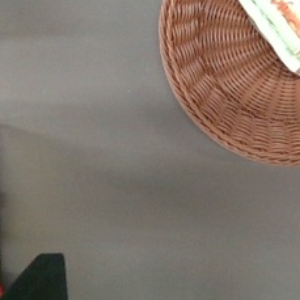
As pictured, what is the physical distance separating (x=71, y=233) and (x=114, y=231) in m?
0.057

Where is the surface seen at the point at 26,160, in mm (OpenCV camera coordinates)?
(-150, 11, 689)

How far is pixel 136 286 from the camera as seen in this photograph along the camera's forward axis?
71.2 cm

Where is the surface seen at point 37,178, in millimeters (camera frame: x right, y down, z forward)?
(-138, 34, 694)

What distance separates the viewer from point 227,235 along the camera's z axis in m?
0.663

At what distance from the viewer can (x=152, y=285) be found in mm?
707

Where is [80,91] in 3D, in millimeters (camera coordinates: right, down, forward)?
(-82, -73, 646)

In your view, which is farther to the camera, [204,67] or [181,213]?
[181,213]

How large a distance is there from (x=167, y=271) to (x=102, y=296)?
0.096 meters

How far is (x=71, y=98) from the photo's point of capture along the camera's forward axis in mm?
652

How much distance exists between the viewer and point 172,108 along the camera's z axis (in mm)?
627

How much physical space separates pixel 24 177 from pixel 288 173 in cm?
33.6

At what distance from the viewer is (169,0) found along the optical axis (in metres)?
0.534

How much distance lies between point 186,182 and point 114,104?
5.21 inches

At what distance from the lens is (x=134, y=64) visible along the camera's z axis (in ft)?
2.036

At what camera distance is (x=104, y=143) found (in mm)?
660

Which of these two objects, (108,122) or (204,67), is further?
(108,122)

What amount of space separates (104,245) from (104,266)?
3.0 centimetres

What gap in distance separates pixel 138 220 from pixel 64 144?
0.134m

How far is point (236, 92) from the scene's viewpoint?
1.934ft
